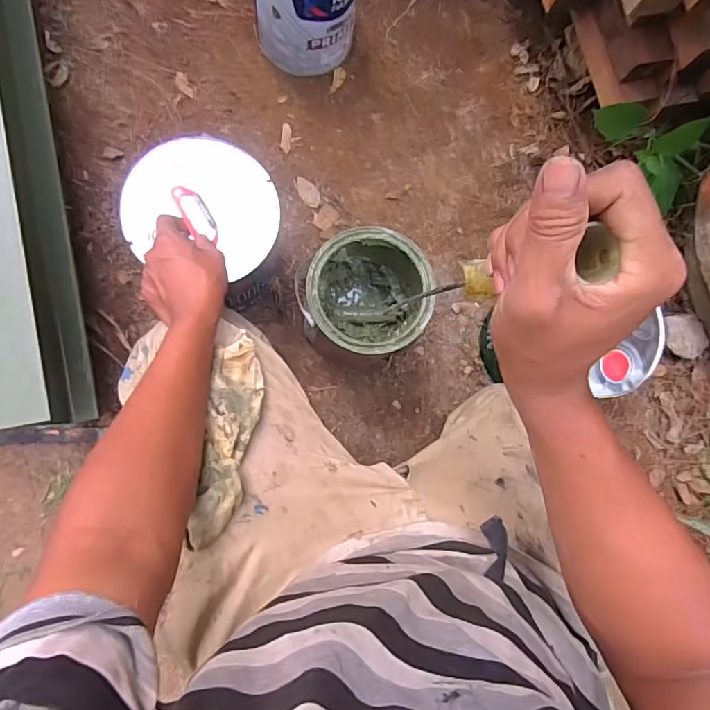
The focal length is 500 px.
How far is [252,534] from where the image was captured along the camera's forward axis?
17.85 inches

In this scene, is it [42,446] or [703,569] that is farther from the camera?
[42,446]

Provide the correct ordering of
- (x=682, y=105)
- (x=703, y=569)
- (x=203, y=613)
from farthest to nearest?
(x=682, y=105) > (x=203, y=613) > (x=703, y=569)

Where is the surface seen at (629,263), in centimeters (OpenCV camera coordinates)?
(12.2, -4.1, 22.3)

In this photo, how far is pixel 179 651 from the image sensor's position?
0.441 metres

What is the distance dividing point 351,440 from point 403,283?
26.2cm

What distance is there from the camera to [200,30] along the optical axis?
2.756ft

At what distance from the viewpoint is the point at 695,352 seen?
2.792 feet

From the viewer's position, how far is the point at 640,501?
303 mm

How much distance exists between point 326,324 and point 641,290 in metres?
0.436

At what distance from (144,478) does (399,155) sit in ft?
2.278

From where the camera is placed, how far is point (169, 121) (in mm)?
813

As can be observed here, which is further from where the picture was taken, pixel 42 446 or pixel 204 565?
pixel 42 446

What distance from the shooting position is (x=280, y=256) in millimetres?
809

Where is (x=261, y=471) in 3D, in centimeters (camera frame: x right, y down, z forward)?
(-9.0, 11.2, 47.8)

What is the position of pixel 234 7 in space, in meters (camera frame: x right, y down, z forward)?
(-0.205, -0.588, 0.846)

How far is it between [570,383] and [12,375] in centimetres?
53.7

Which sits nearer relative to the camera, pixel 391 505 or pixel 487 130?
pixel 391 505

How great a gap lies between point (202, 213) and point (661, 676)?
2.006ft

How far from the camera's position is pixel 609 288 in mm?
224

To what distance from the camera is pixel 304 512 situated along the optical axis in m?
0.477

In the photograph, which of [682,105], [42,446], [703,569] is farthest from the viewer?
[682,105]

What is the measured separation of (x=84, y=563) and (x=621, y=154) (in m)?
0.975
